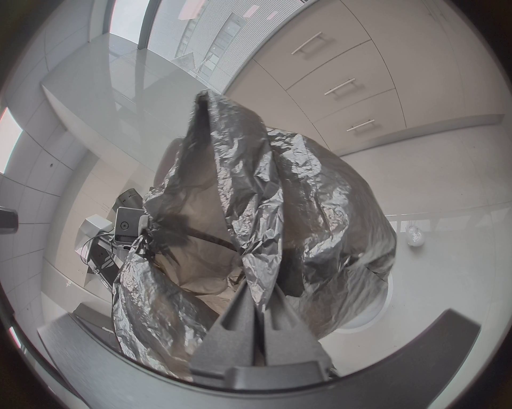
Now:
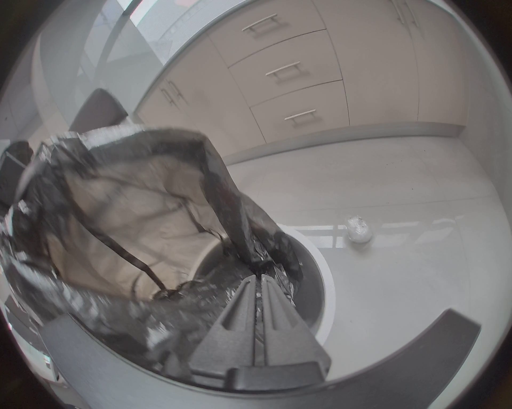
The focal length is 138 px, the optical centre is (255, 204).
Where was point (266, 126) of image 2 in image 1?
[330, 137]
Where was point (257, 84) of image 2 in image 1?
[316, 103]
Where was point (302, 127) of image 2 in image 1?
[363, 135]
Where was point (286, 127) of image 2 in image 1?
[348, 136]
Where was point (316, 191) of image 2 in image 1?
[382, 198]
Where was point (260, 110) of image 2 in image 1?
[322, 124]
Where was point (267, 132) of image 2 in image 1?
[330, 142]
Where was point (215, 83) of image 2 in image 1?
[275, 106]
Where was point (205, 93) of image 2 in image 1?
[267, 116]
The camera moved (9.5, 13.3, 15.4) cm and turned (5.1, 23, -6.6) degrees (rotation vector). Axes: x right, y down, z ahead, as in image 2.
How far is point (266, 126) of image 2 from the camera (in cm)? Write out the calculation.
Match in image 1: (330, 137)
Lens distortion: too large to triangulate
Depth by eye: about 67.0 cm
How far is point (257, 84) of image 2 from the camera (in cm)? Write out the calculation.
Match in image 1: (316, 103)
Lens distortion: too large to triangulate
Depth by eye: about 50.2 cm
